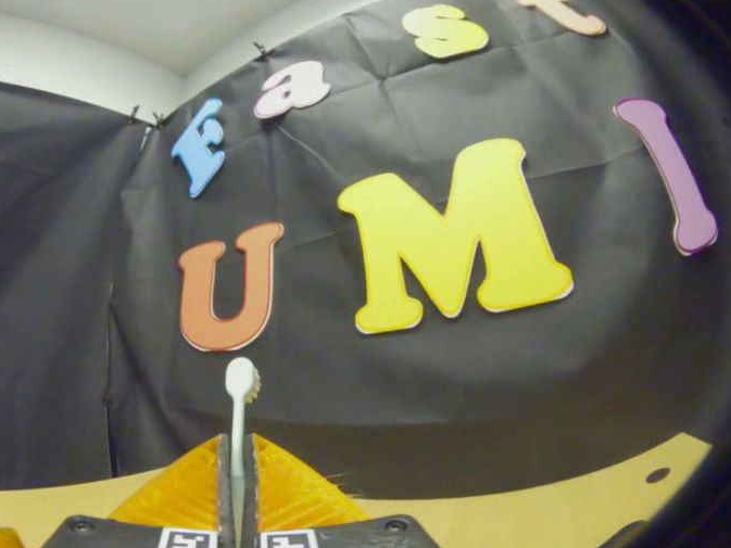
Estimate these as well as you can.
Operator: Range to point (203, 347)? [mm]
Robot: 653
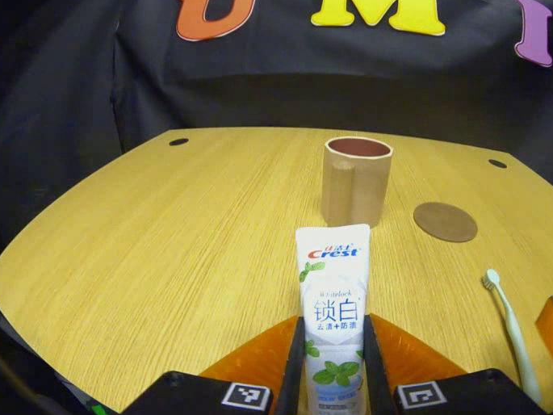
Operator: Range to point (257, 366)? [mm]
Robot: 90
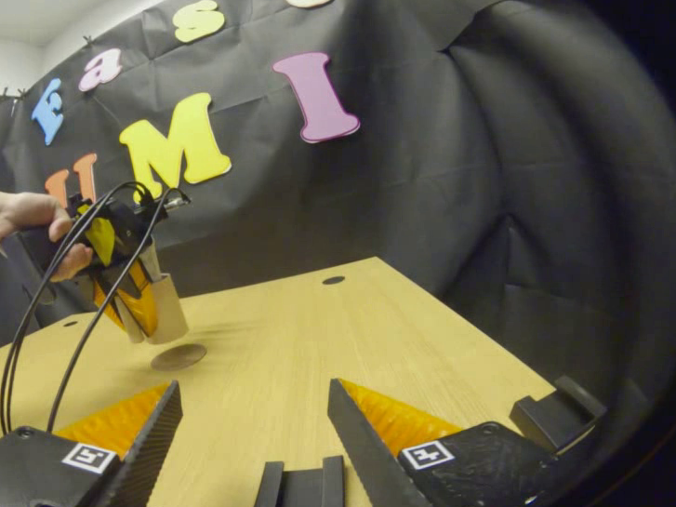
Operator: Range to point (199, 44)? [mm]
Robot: 664
